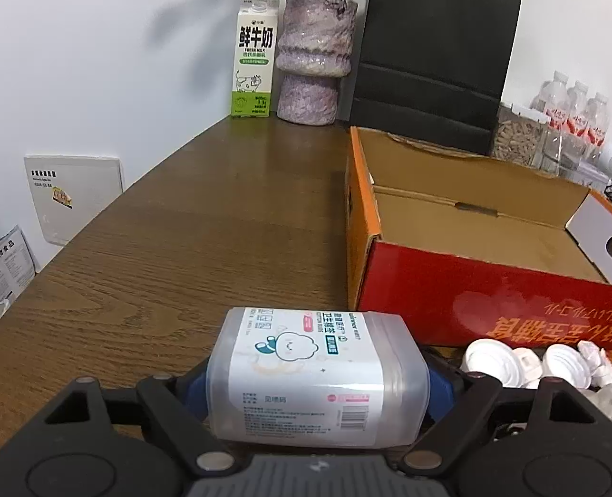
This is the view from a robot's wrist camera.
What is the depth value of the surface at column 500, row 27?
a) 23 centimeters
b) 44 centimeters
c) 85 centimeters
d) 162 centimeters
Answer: b)
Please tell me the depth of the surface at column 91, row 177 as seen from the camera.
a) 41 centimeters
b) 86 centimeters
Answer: b)
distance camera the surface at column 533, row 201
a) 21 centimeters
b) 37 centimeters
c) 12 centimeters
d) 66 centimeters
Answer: b)
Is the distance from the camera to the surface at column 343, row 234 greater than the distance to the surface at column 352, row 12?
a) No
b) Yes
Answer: a)
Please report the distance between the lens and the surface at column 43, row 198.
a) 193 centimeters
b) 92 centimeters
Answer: b)
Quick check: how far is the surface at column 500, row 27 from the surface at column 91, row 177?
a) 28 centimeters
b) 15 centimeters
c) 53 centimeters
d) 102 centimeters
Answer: d)
